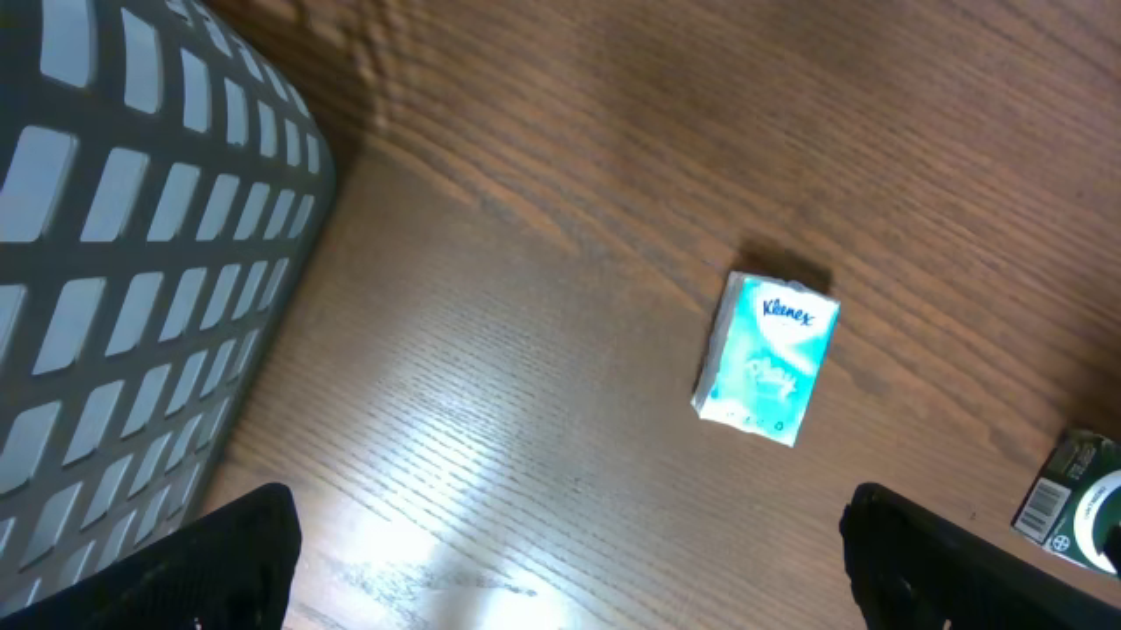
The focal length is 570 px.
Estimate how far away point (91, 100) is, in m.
0.122
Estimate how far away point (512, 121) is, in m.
0.297
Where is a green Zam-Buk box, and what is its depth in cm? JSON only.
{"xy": [1069, 515], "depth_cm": 28.4}
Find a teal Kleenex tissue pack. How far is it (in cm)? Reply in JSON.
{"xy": [776, 317], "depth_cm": 27.2}
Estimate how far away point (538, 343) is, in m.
0.308
